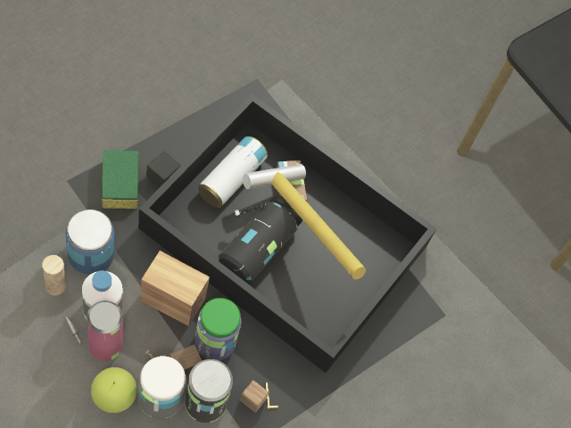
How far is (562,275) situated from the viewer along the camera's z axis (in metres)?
2.81

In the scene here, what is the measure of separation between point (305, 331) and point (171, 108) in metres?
1.23

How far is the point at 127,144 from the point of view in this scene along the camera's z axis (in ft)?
9.24

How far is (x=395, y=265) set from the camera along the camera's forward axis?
194.3 cm

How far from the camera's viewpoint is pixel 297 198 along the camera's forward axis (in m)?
1.86

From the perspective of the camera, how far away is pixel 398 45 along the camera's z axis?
306.3 cm

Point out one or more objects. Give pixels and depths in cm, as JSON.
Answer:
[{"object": "block", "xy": [161, 168], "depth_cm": 192.4}, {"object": "jar", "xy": [90, 242], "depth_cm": 178.4}]

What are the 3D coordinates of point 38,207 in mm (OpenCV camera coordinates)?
(-592, -16, 2709)

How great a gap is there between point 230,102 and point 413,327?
0.53 meters

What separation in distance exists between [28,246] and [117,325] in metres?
1.03

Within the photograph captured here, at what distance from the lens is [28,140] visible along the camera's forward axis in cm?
278.5

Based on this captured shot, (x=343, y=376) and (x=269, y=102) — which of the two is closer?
(x=343, y=376)

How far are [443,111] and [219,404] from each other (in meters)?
1.50

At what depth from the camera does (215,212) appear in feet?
6.38

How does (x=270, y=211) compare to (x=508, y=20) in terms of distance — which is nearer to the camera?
(x=270, y=211)

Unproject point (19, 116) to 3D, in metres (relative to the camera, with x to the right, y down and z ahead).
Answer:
(-0.664, -0.243, 2.812)

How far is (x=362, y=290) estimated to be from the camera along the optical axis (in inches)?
75.35

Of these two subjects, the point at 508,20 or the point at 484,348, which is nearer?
the point at 484,348
